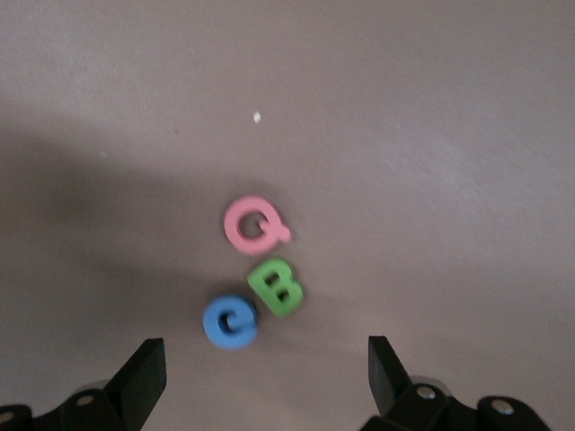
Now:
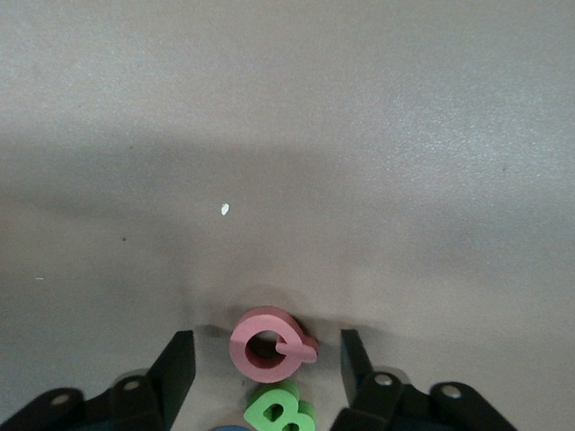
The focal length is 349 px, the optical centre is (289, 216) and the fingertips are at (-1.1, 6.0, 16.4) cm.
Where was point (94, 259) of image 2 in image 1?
[149, 145]
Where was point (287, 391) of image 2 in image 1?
[282, 260]
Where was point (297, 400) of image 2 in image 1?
[290, 268]
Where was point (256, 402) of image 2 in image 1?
[257, 268]
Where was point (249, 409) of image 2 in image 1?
[251, 273]
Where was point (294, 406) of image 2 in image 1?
[287, 273]
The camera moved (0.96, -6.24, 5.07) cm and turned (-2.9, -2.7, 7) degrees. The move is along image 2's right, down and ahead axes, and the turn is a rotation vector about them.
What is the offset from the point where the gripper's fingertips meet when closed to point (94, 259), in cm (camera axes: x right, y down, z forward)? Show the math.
Same point in image 1: (149, 145)
Lens distortion: small
Without the rotation = (149, 145) rotated by (2.9, 2.7, -7) degrees = (158, 144)
Disparity in y = 144 − 259 = -115 px
Pixels from centre = 144 − 216 = -72 px
Depth = (focal length × move down − pixels from centre × move ahead) ÷ disparity = (349 × (-6.24) − (-72) × 5.07) ÷ (-115) = (-2177.76 − (-365.04)) ÷ (-115) = -1812.72 ÷ (-115) = 15.8 cm
Right of the camera = (x − centre x) × depth ÷ focal length = (94 − 289) × 15.8 ÷ 349 = -8.8 cm
Down from the camera = (y − centre y) × depth ÷ focal length = (259 − 216) × 15.8 ÷ 349 = 1.9 cm
From the fingertips = (right, down, depth) − fingertips = (-8.8, 1.9, 15.8) − (-1.1, 6.0, 16.4) = (-7.7, -4.1, -0.6) cm
Is that point where the fingertips would close? no
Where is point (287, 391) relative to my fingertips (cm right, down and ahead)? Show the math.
Same point in image 1: (282, 260)
Lens distortion: small
Without the rotation = (282, 260) rotated by (2.9, 2.7, -7) degrees = (303, 242)
Disparity in y = 242 − 391 = -149 px
Pixels from centre = 242 − 216 = 26 px
Depth = (focal length × move down − pixels from centre × move ahead) ÷ disparity = (349 × (-6.24) − 26 × 5.07) ÷ (-149) = (-2177.76 − 131.82) ÷ (-149) = -2309.58 ÷ (-149) = 15.5 cm
Right of the camera = (x − centre x) × depth ÷ focal length = (287 − 289) × 15.5 ÷ 349 = -0.1 cm
Down from the camera = (y − centre y) × depth ÷ focal length = (391 − 216) × 15.5 ÷ 349 = 7.8 cm
From the fingertips = (right, down, depth) − fingertips = (-0.1, 7.8, 15.5) − (-1.1, 6.0, 16.4) = (1.0, 1.8, -0.9) cm
Is that point where the fingertips would close? maybe
